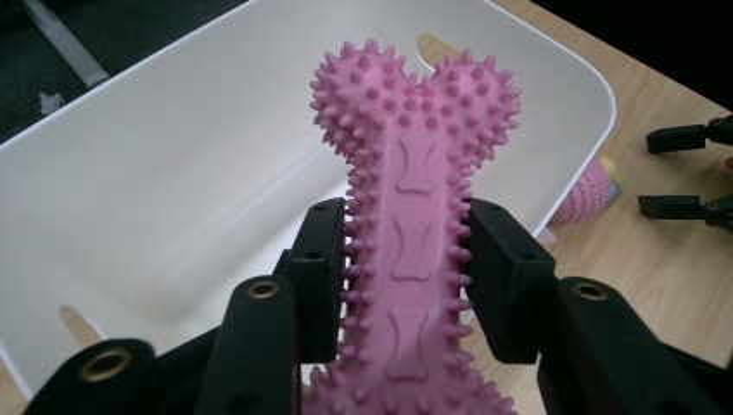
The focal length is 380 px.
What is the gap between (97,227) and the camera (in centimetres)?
20.3

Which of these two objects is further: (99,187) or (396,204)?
(99,187)

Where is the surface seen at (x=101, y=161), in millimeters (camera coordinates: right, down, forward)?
(-133, -23, 187)

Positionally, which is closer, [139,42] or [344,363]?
[344,363]

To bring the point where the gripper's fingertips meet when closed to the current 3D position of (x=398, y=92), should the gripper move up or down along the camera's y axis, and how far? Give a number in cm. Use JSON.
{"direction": "up", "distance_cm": 3.7}

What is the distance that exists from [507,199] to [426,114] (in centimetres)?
19.6

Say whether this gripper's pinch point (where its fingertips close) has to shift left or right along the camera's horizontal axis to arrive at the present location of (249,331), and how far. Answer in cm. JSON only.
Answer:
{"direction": "left", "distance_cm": 2.8}

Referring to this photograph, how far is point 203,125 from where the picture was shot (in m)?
0.23

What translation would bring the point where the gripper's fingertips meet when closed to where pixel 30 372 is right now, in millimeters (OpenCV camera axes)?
(-117, 45, 6)

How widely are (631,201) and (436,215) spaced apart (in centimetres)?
32.1

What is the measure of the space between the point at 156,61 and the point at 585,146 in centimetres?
21.3

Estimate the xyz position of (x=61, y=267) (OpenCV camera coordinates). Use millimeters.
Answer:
(-152, 29, 185)

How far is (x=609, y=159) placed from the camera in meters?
0.29

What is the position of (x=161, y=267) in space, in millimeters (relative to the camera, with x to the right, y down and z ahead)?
(-144, 42, 263)

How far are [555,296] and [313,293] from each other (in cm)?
4.6

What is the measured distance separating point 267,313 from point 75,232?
0.609 ft

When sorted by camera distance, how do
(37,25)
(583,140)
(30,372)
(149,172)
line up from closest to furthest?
1. (30,372)
2. (583,140)
3. (149,172)
4. (37,25)

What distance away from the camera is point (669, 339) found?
10.89 inches

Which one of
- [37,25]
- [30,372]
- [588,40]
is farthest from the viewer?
[37,25]

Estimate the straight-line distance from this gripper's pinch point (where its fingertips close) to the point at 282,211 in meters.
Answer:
0.20

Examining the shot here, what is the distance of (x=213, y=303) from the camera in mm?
269

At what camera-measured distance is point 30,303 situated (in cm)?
14.7

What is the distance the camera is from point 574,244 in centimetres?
30.6

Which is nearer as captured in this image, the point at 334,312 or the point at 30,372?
the point at 334,312

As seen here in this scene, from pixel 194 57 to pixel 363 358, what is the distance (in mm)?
186

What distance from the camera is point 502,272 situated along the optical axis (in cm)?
7.6

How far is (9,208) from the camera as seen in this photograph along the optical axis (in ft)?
0.52
